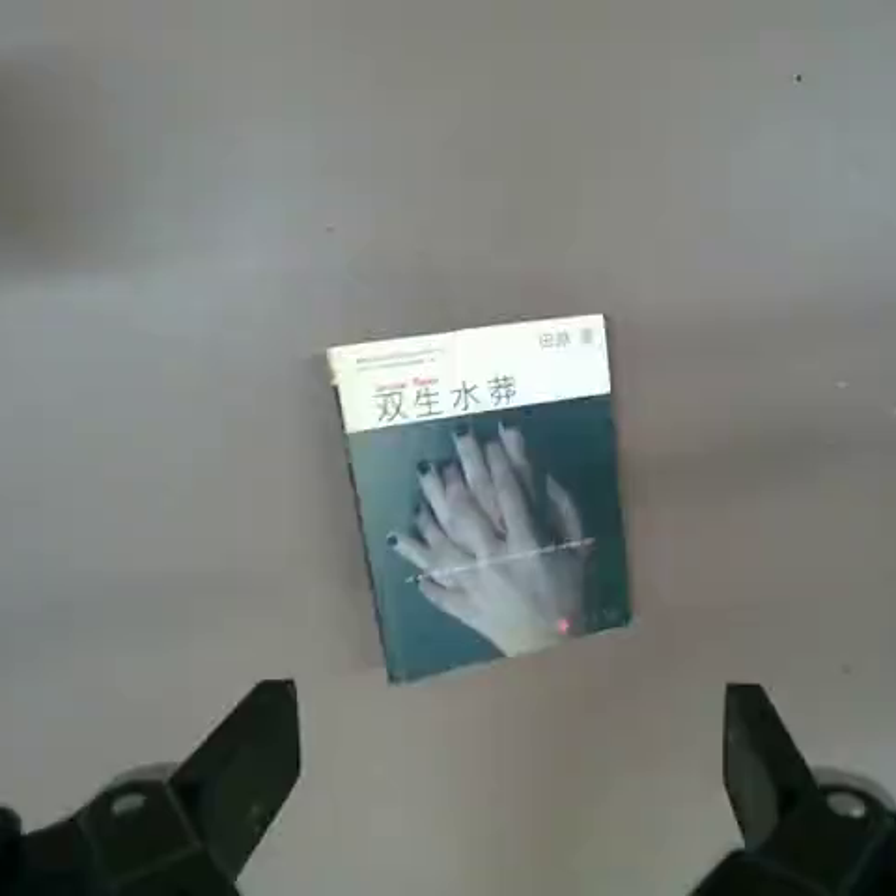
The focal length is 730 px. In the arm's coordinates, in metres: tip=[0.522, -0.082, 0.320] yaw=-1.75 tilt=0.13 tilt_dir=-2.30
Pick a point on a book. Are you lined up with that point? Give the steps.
Book: at (486, 493)
Spot straight below the gripper: (495, 447)
Offset right in the image ≈ -0.006 m
Offset up in the image ≈ -0.029 m
Image right, in the arm's axes = (cos(yaw), sin(yaw)) = (cos(-1.75), sin(-1.75)) = (-0.178, -0.984)
Image up, in the arm's axes = (-sin(yaw), cos(yaw)) = (0.984, -0.178)
Move = offset right * image right + offset up * image up = -0.006 * (-0.178, -0.984) + (-0.029) * (0.984, -0.178) = (-0.027, 0.011) m
New position = tip + move = (0.522, -0.082) + (-0.027, 0.011) = (0.495, -0.071) m
Distance to move = sqrt((-0.027)^2 + 0.011^2) = 0.029 m
Lined up (within 0.02 m)? 0.029 >= 0.02, so no
